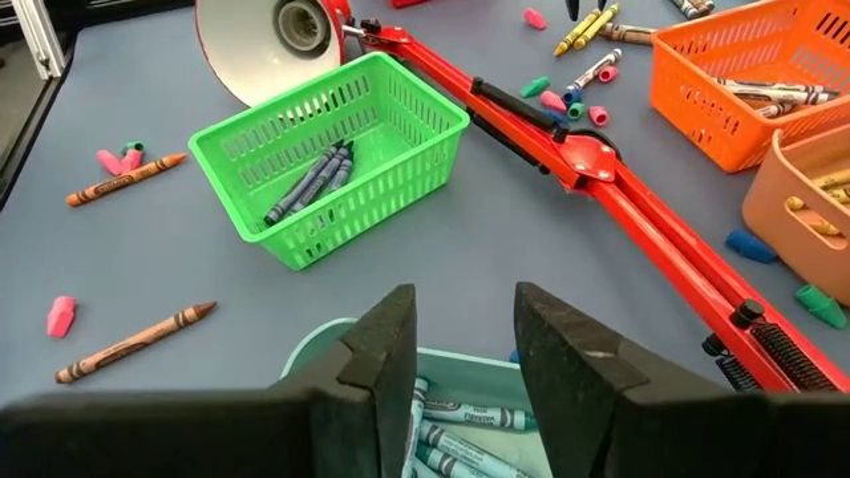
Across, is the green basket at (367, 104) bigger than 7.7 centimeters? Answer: yes
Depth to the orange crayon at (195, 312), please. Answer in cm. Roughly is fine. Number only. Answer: 26
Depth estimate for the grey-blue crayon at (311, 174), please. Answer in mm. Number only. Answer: 317
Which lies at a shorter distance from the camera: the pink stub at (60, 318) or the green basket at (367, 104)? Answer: pink stub
